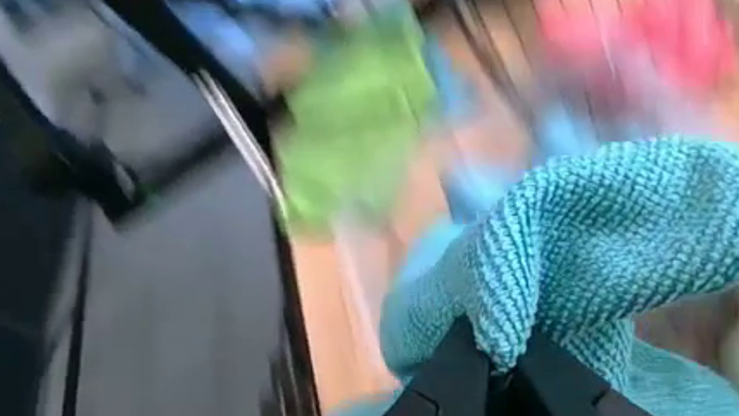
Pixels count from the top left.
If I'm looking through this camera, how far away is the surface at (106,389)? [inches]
86.2 inches

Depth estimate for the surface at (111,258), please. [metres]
2.603 metres

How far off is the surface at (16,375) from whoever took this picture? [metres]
2.173 metres

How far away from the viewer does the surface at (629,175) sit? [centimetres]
10.5 centimetres

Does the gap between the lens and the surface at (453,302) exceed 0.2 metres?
No

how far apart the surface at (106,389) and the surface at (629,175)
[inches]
95.4 inches

